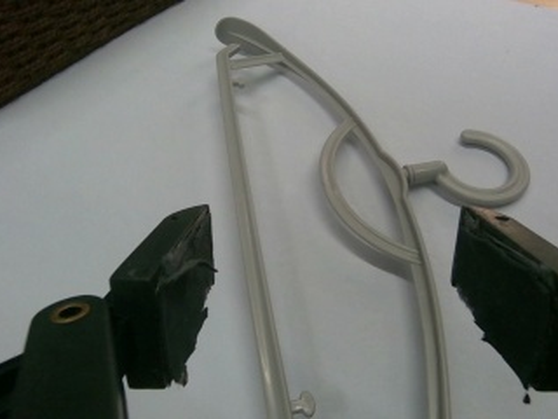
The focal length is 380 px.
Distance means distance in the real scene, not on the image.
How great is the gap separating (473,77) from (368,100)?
0.293ft

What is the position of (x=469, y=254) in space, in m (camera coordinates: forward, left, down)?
(0.088, -0.046, 0.011)

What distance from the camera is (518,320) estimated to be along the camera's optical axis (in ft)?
0.24

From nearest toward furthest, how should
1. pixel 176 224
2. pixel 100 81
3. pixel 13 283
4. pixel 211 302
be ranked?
pixel 176 224 < pixel 211 302 < pixel 13 283 < pixel 100 81

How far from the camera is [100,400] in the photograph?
0.05 metres

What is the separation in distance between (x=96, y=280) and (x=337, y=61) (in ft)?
0.84

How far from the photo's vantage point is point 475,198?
22.4 centimetres

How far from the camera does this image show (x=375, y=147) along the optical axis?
0.26 meters

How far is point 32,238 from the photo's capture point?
0.26 metres

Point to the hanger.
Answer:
(332, 196)

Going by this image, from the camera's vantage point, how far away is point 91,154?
30.1cm

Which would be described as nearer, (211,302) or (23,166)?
(211,302)

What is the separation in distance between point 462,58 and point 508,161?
0.12 m

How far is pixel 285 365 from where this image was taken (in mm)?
189

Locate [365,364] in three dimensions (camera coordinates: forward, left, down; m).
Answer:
(0.183, -0.043, 0.076)

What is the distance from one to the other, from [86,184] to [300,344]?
0.640 ft

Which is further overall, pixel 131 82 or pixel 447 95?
pixel 131 82

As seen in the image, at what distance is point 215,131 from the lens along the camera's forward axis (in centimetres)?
30.0
